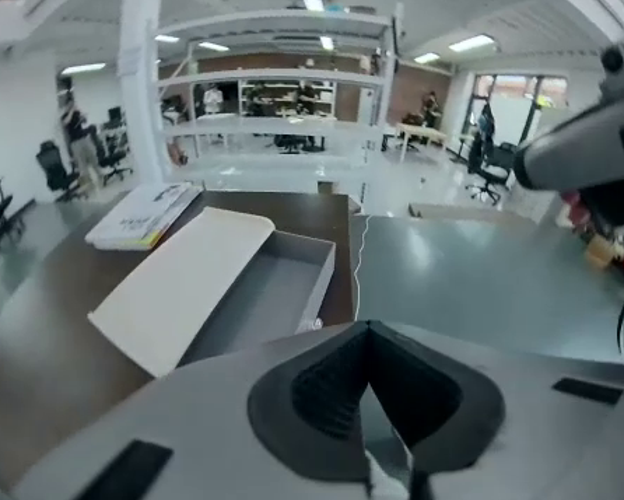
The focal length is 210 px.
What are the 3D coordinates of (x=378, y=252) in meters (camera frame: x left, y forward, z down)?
(-0.502, 1.556, 0.028)

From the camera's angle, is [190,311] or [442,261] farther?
[442,261]

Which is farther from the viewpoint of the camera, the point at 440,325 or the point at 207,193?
the point at 440,325

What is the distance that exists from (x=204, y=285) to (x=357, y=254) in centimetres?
137.9

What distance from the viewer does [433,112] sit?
4.38 m

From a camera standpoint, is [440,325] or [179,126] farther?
[179,126]

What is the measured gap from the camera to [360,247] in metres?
1.61

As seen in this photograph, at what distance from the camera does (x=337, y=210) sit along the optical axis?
51.7 centimetres

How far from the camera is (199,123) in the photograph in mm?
1826

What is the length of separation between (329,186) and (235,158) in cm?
117.7

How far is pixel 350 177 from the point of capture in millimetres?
1941

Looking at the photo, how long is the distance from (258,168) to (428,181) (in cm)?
297.7

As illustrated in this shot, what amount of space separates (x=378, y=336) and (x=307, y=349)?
3.5 cm

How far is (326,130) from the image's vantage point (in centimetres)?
157.8

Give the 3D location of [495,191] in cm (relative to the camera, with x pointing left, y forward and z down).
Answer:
(-365.5, 309.8, -112.3)

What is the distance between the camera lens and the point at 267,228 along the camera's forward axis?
334mm

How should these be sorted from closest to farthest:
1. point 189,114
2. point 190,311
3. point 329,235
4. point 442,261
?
point 190,311 < point 329,235 < point 442,261 < point 189,114

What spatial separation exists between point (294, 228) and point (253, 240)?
15.7 centimetres

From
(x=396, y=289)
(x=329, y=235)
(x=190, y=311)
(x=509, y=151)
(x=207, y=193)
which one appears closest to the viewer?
(x=190, y=311)

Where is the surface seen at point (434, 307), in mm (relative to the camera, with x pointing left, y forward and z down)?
(-747, 1169, 384)

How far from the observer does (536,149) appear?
0.06 meters

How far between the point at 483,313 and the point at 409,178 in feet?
9.66

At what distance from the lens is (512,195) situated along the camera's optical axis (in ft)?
9.37
